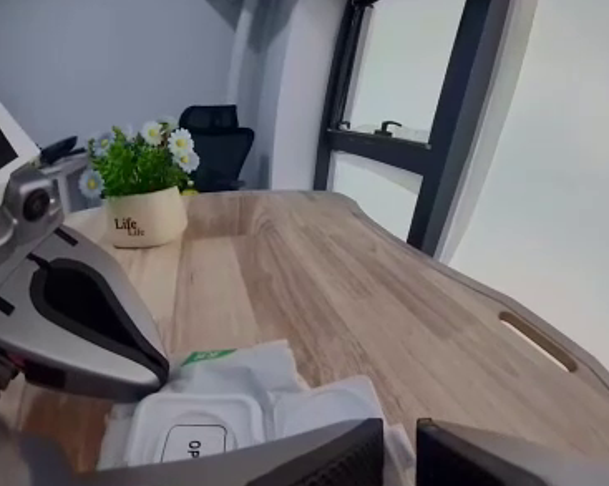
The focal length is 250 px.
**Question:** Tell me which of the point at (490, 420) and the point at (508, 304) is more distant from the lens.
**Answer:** The point at (508, 304)

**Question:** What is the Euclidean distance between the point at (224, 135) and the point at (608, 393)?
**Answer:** 177.7 centimetres

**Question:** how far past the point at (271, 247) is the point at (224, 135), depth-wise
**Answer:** 110.9 centimetres

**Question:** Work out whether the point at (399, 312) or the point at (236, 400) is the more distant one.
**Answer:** The point at (399, 312)

